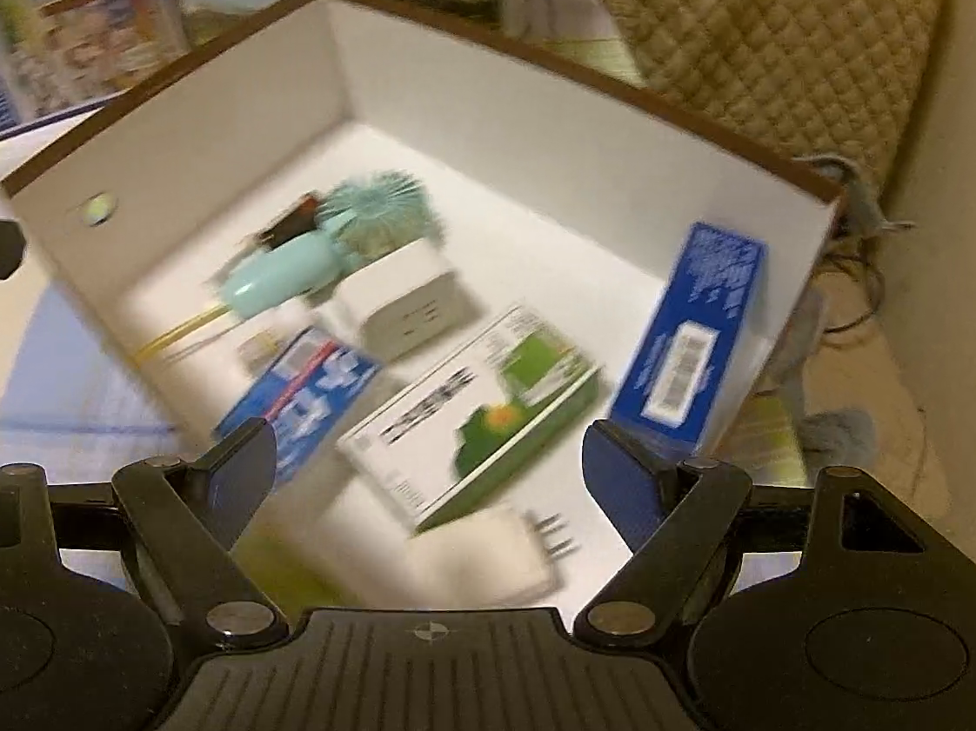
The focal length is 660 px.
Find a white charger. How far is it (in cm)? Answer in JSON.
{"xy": [399, 299], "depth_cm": 31.5}
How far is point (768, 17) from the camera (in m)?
0.55
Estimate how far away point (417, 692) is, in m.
0.05
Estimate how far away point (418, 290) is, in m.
0.32
